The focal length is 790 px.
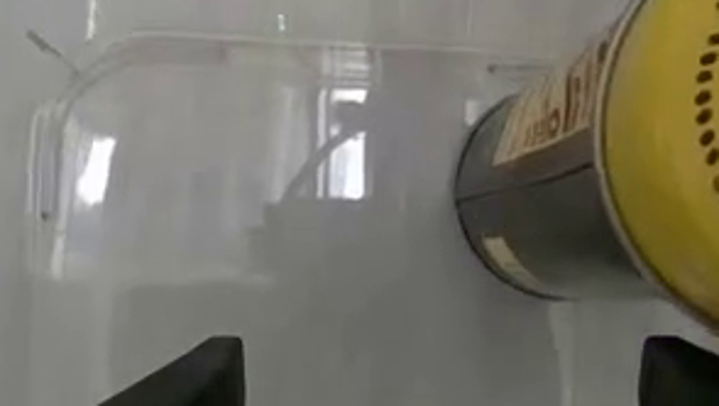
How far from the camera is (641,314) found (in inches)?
7.49

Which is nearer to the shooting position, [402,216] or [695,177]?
[695,177]

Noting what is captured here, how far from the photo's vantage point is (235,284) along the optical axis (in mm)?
184

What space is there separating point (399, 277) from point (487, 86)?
0.166 feet

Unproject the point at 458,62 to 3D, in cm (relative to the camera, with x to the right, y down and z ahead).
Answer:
(2.4, -3.4, 19.1)

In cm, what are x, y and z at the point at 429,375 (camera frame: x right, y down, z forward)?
(1.7, 4.1, 18.6)

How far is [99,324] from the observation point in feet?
0.598

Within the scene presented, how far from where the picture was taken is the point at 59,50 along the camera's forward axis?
185 mm

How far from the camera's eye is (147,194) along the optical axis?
18.4 cm

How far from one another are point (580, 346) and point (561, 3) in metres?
0.083

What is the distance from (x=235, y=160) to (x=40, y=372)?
0.066m

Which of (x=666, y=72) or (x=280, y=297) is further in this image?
(x=280, y=297)

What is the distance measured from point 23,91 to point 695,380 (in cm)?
15.6

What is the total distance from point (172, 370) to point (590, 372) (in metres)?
0.125

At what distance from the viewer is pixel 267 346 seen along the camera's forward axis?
0.184m

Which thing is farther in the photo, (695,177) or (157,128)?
(157,128)

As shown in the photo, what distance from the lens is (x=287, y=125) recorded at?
0.187m

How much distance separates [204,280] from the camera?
0.184 metres

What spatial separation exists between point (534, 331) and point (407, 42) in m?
0.076

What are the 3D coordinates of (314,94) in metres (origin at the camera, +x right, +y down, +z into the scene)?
(-0.011, -0.026, 0.188)

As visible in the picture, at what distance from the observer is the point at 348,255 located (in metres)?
0.186
